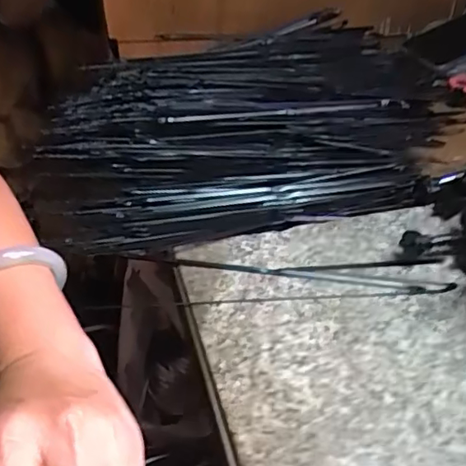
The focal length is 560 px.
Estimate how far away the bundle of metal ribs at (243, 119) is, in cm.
53.2
